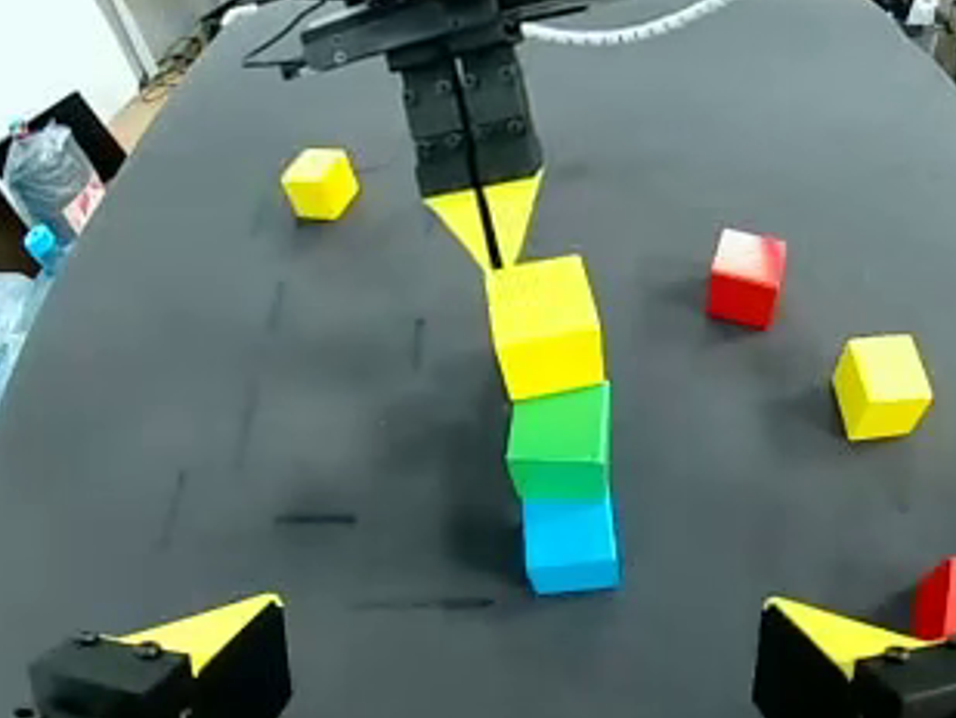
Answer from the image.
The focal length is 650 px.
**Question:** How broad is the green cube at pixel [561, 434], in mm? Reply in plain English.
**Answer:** The width across the green cube at pixel [561, 434] works out to 30 mm.

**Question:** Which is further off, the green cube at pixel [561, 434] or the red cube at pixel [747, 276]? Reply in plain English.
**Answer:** Depth comparison of the green cube at pixel [561, 434] and the red cube at pixel [747, 276]: the farther is the red cube.

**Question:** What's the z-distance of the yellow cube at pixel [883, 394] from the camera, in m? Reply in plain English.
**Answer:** The estimated depth of the yellow cube at pixel [883, 394] from the camera is 0.218 m.

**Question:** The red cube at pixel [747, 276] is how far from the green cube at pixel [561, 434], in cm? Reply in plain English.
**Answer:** From the green cube at pixel [561, 434] to the red cube at pixel [747, 276] it is 12.0 cm.

